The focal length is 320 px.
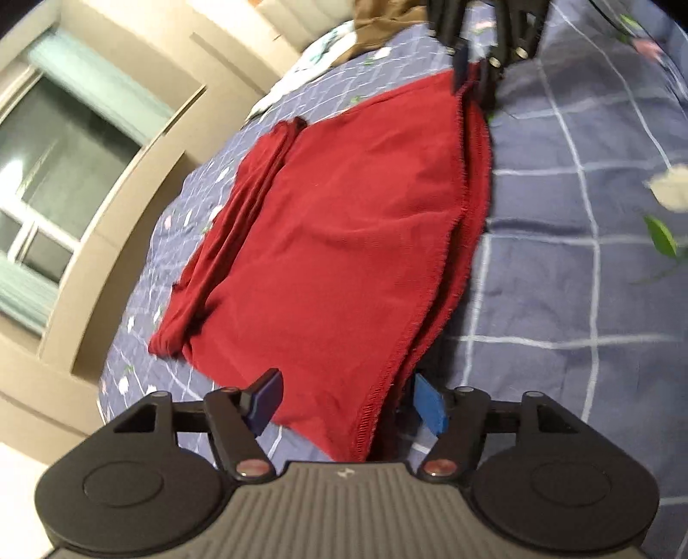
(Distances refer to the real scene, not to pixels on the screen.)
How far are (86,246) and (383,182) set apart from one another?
1.60 m

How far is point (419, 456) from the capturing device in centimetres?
14.3

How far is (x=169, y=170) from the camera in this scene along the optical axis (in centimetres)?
147.0

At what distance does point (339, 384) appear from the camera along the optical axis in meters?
0.18

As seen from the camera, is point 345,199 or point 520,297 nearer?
point 520,297

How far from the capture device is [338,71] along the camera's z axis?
1.865 ft

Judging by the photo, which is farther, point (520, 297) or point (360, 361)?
point (360, 361)

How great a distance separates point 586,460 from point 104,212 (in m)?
1.79

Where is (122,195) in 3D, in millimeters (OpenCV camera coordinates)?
(-1155, -532, 1285)

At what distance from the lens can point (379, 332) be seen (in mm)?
185

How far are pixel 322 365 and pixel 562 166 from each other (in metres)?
0.21

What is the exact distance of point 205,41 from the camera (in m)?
1.47

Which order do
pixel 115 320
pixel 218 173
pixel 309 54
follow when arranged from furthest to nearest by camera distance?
pixel 115 320 > pixel 309 54 > pixel 218 173

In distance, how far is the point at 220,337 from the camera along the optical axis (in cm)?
30.7

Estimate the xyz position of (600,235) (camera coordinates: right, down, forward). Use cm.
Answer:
(13.6, -3.3, 12.8)

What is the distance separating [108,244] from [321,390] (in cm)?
161.7

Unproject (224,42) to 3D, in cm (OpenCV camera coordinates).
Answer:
(-85.1, -178.7, 156.9)

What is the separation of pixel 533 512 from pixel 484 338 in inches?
4.72

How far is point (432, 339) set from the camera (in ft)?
0.53

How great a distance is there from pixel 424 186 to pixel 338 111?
0.32m

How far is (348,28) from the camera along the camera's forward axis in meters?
0.98

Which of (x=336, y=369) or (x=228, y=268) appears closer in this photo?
(x=336, y=369)

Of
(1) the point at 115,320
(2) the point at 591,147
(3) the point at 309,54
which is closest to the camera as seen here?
(2) the point at 591,147
